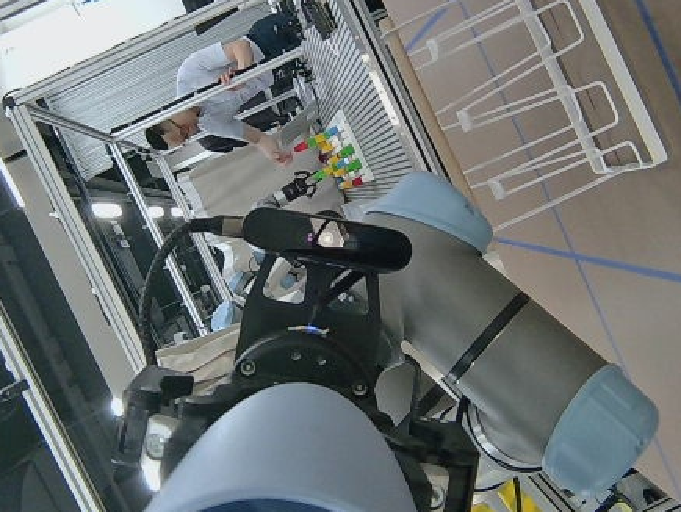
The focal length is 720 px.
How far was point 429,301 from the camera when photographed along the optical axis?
17.64 inches

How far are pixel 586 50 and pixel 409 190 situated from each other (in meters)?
0.349

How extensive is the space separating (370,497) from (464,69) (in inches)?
39.73

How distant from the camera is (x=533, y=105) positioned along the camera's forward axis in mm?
916

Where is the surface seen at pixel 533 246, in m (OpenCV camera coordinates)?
(0.312, -0.016, 1.186)

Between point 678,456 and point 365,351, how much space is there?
2.648ft

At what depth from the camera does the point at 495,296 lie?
44.5cm

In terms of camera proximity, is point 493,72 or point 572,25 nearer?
point 572,25

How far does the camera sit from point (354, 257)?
1.199 ft

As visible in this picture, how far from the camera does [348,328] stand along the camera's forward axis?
0.378 meters

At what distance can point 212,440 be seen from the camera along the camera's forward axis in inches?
7.92

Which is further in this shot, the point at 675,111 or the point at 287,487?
the point at 675,111

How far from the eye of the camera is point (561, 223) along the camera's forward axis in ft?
3.346

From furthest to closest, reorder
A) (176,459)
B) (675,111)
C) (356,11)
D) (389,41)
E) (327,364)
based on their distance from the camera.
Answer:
1. (356,11)
2. (389,41)
3. (675,111)
4. (327,364)
5. (176,459)

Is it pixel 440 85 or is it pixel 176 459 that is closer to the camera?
pixel 176 459

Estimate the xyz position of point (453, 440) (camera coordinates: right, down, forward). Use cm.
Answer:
(4.6, 7.6, 30.4)

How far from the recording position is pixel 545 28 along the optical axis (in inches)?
30.72

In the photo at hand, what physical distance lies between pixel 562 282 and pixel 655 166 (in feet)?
1.479

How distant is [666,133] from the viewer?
65.9 cm

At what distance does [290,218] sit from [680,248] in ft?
1.707

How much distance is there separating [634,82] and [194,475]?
2.002 feet

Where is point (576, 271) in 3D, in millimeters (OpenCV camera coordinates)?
(337, 22, 1050)

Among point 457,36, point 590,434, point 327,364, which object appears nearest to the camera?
point 327,364
